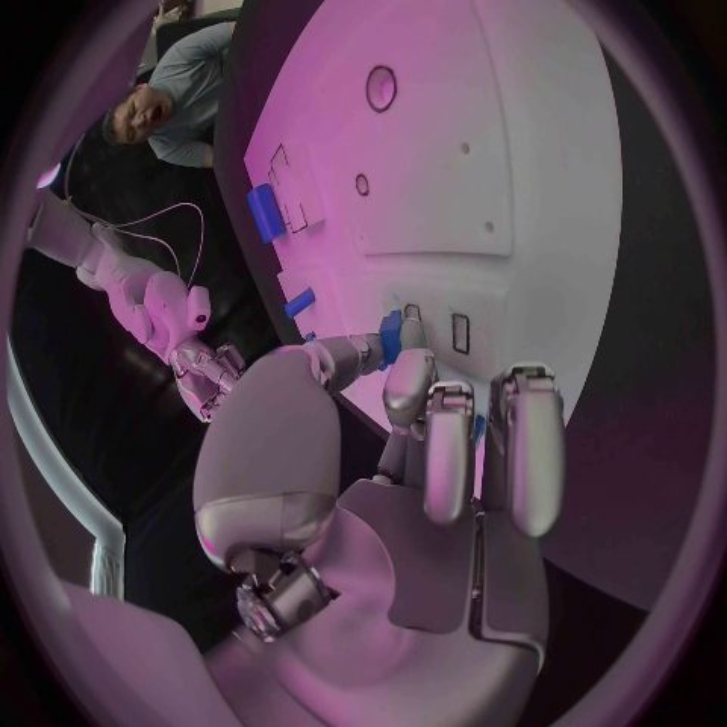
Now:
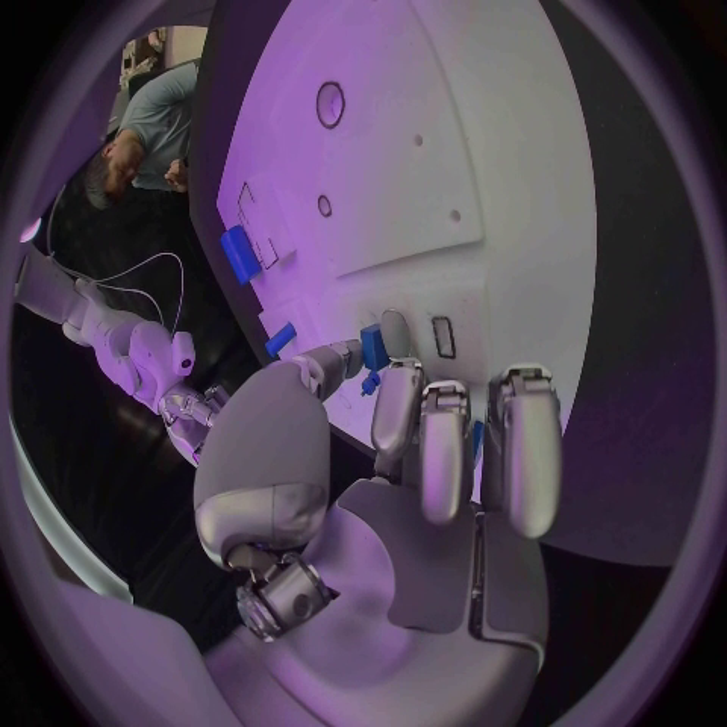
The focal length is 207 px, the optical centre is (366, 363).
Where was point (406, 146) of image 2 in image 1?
[452, 150]
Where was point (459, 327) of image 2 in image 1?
[476, 328]
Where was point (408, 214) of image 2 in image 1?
[444, 213]
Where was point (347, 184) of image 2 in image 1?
[388, 170]
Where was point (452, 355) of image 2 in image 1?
[465, 351]
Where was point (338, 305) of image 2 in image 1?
[362, 281]
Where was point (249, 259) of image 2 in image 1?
[274, 220]
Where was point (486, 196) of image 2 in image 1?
[520, 215]
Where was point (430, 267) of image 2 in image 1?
[458, 266]
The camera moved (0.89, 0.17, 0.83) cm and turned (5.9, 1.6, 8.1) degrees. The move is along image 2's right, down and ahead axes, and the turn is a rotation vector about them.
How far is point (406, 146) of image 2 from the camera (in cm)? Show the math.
Same point in image 1: (452, 150)
Lens distortion: too large to triangulate
Depth by eye ≈ 7.2 cm
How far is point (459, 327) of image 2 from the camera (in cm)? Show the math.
Same point in image 1: (476, 328)
Lens distortion: too large to triangulate
Depth by eye ≈ 10.7 cm
